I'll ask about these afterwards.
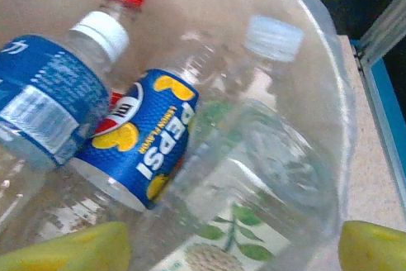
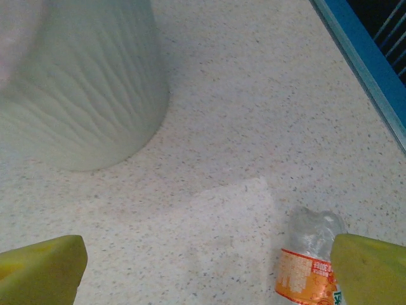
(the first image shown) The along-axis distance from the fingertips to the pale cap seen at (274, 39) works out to 0.119 m.
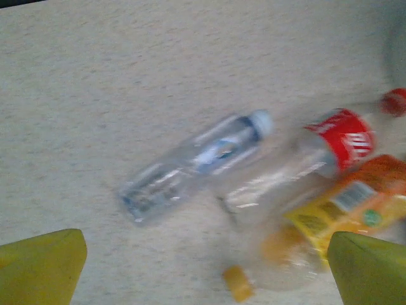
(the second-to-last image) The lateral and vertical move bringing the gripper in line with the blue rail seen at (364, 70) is 0.239 m right and 0.023 m up.
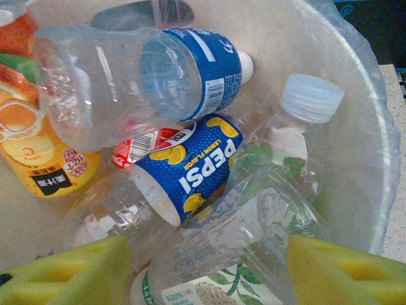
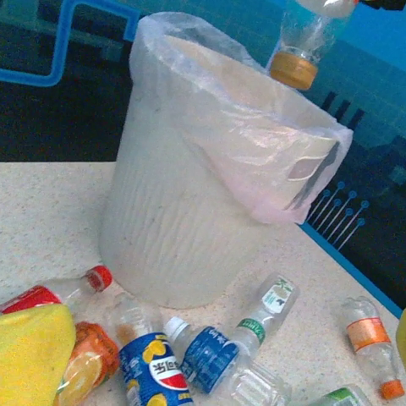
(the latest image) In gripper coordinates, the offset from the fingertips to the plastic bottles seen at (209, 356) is 0.027 m left, 0.240 m down and 0.175 m forward.
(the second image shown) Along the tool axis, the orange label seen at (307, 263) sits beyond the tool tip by 0.088 m.
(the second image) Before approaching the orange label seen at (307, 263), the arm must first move 0.092 m right and 0.113 m down.
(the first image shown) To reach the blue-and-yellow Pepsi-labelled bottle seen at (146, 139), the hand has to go left.
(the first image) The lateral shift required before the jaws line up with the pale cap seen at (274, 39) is 0.024 m right.
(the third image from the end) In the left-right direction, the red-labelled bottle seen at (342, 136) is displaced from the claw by 0.131 m right.
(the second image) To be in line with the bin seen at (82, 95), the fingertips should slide 0.100 m left.
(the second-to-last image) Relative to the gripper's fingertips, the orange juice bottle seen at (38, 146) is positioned 0.113 m left, 0.004 m up and 0.081 m forward.
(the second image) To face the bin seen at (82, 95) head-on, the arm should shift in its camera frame up.
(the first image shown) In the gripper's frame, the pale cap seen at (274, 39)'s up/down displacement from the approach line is 0.030 m up.
